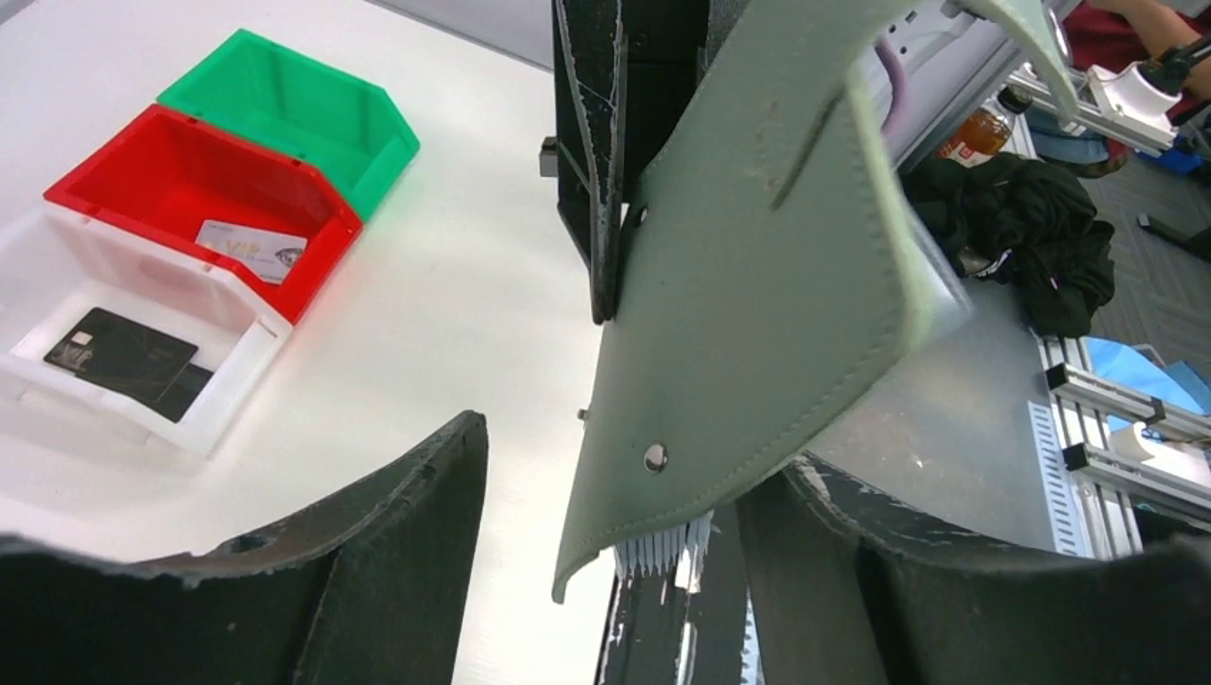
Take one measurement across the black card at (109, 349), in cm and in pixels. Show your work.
Actual size: about 8.7 cm
Edges: (68, 333), (177, 377)
Size in the image = sqrt((177 - 68)^2 + (377 - 333)^2) = 118 px
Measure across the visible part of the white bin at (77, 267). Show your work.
Actual size: about 15.8 cm
Edges: (78, 451), (159, 245)
Size in the image = sqrt((159 - 78)^2 + (451 - 245)^2) = 221 px
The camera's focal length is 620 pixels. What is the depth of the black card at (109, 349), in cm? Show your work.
Depth = focal length * actual size / size in the image = 620 * 8.7 / 118 = 45.7 cm
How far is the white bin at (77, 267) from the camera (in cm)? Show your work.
Depth = focal length * actual size / size in the image = 620 * 15.8 / 221 = 44.3 cm
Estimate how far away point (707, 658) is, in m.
0.488
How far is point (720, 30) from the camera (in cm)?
17.7
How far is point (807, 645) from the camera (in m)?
0.091
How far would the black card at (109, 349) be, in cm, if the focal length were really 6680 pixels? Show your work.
Depth = focal length * actual size / size in the image = 6680 * 8.7 / 118 = 492.5 cm
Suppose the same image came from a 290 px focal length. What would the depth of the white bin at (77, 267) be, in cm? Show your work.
Depth = focal length * actual size / size in the image = 290 * 15.8 / 221 = 20.7 cm
